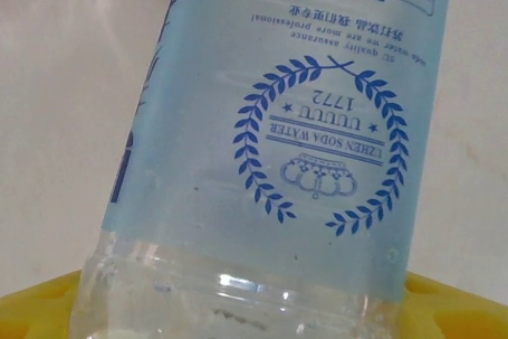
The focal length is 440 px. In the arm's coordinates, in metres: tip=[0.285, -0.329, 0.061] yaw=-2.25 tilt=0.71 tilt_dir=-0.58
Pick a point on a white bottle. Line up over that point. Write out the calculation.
White bottle: pixel (245, 271)
Spot straight below the gripper: (234, 294)
Gap right in the image ≈ 0.004 m
Gap up in the image ≈ 0.006 m
Image right, in the arm's axes = (cos(yaw), sin(yaw)) = (cos(-2.25), sin(-2.25)) = (-0.628, -0.778)
Image up, in the arm's axes = (-sin(yaw), cos(yaw)) = (0.778, -0.628)
Move = gap right × image right + gap up × image up = 0.004 × (-0.628, -0.778) + 0.006 × (0.778, -0.628) = (0.002, -0.007) m
Target = tip + move = (0.285, -0.329) + (0.002, -0.007) = (0.287, -0.336) m
Length of the move = √(0.002² + (-0.007)²) = 0.007 m
Lined up before the move (within 0.02 m)? 0.007 < 0.02, so yes
